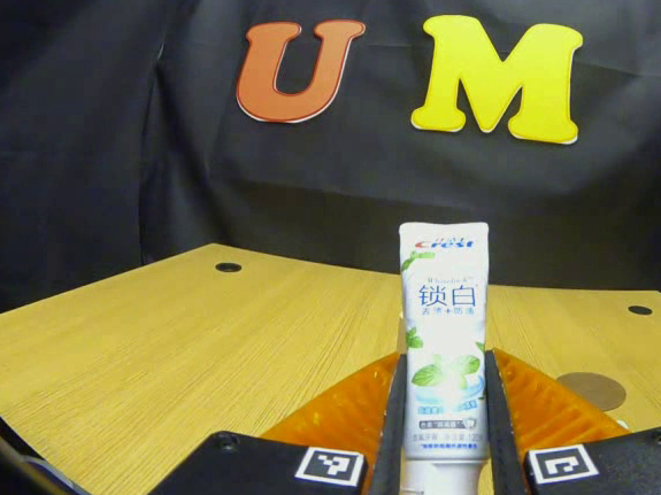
### What distance is the round brown coaster @ (591, 391) from the camera at (centimetres)? A rough figure will do.
~29 centimetres

### Do you think point (256, 60) or the wooden desktop @ (176, 347) is closer to the camera?
The wooden desktop @ (176, 347)

### Say the depth of point (515, 132). In centimetres, please. A rough figure will do.
~57 centimetres

### i need the depth for the white toothpaste tube @ (443, 324)
In centimetres, please. A rough figure will do.
~12 centimetres

